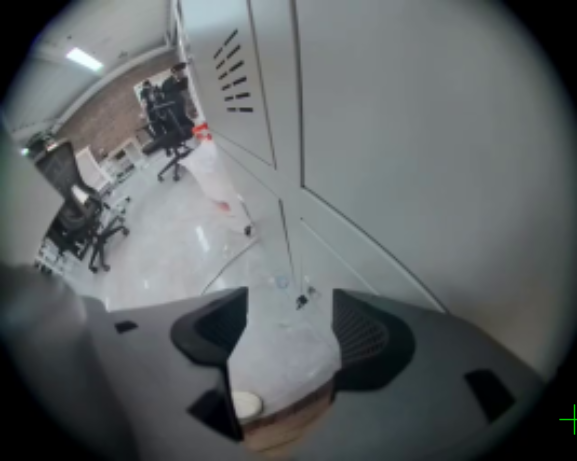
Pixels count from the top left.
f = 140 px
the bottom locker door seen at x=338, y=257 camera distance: 9.6 cm
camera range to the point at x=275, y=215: 17.5 cm
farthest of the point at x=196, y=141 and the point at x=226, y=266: the point at x=196, y=141
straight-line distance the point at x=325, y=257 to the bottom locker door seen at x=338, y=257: 2.0 cm
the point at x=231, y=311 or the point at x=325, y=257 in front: the point at x=231, y=311
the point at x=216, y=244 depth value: 68.5 cm
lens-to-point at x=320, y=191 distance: 7.4 cm
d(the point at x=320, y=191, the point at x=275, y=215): 10.7 cm
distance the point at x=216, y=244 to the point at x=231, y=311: 71.2 cm
